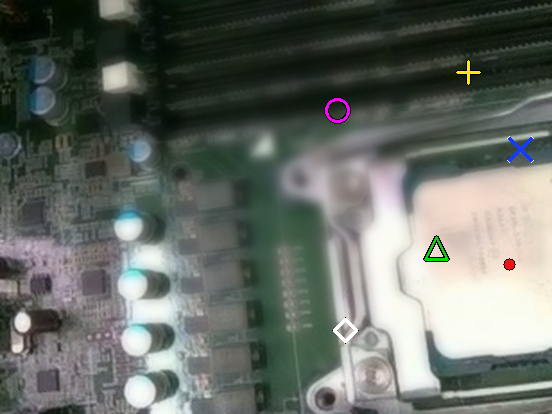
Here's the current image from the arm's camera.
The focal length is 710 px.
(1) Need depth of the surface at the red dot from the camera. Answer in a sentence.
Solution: The distance between the lens and the surface at the red dot is 166 mm.
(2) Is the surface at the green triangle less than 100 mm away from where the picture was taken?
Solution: No
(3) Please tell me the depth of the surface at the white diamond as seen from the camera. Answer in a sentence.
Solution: Measured from the camera, the surface at the white diamond is 175 mm away.
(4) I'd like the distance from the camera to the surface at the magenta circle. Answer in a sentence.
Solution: The distance between the lens and the surface at the magenta circle is 186 mm.
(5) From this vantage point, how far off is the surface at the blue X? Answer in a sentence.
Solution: From where the picture was taken, the surface at the blue X is about 172 mm away.
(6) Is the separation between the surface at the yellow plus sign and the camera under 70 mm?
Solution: No
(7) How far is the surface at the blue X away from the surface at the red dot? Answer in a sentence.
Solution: The surface at the blue X and the surface at the red dot sit about 29 mm from each other.
